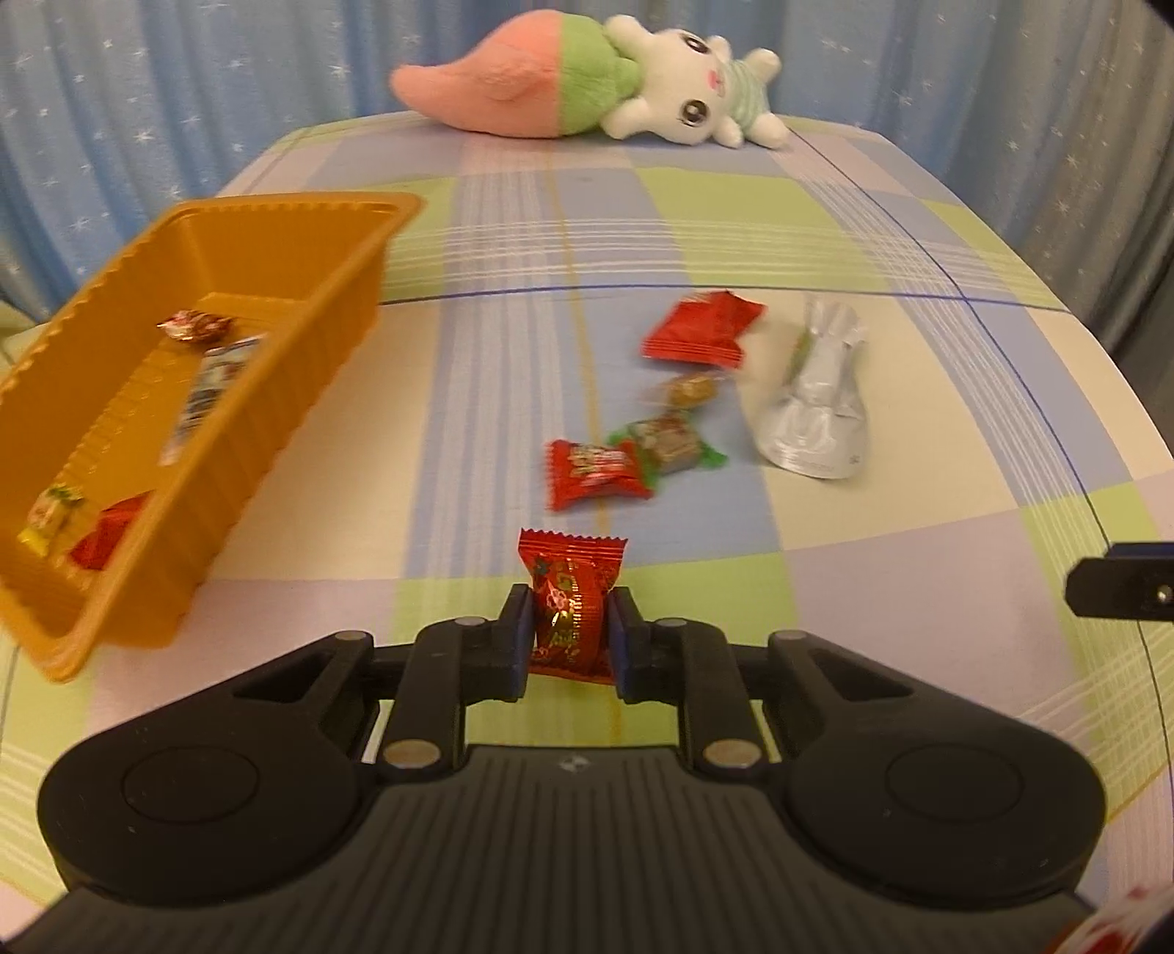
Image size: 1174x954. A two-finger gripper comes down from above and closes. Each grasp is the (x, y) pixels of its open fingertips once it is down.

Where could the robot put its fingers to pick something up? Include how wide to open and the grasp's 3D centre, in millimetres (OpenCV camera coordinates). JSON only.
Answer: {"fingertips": [[193, 374], [220, 309]], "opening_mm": 64, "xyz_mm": [-228, -78, 280]}

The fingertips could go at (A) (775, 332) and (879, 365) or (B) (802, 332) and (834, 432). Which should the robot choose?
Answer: A

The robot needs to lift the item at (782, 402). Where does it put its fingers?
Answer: [[764, 366], [867, 398]]

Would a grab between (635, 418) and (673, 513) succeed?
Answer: Yes

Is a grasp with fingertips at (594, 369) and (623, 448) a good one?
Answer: No

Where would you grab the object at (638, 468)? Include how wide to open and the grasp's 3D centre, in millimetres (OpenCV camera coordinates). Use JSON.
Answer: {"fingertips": [[610, 420], [649, 522]], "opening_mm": 53, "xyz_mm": [23, 1, 225]}

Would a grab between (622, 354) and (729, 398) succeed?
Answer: No

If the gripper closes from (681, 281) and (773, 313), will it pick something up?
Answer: No

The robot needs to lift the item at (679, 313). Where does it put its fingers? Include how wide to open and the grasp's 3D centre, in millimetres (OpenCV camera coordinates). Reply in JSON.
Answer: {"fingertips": [[655, 313], [753, 353]], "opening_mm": 56, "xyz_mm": [68, -69, 273]}

